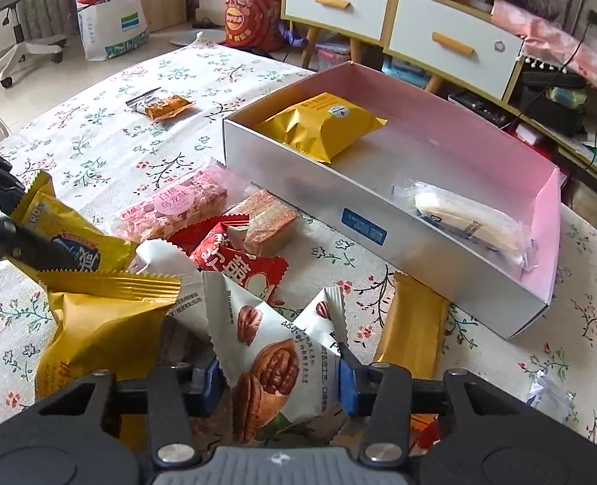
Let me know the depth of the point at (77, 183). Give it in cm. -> Maybe 26.3cm.
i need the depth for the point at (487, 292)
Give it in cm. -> Estimated at 19.0cm.
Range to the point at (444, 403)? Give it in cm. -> Close to 7.4cm.
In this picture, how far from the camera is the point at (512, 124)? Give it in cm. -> I'd estimate 84.4cm.
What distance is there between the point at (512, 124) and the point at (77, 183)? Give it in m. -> approx 1.044m
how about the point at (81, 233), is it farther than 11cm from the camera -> yes
